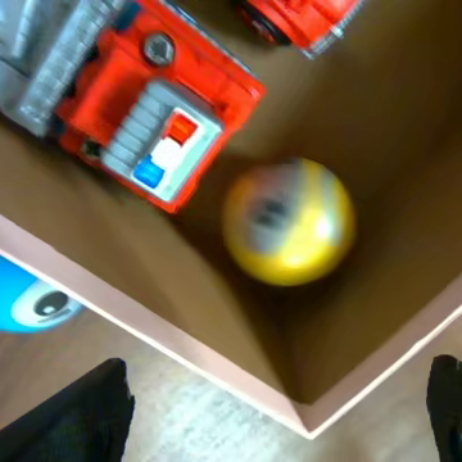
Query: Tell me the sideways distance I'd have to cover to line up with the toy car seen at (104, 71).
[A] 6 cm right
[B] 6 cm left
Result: B
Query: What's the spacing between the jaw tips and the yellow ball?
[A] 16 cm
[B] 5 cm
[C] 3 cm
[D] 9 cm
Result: D
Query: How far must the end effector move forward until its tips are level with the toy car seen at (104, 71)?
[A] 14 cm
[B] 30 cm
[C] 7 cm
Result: C
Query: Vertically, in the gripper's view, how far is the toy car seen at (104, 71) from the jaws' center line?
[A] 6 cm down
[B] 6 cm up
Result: B
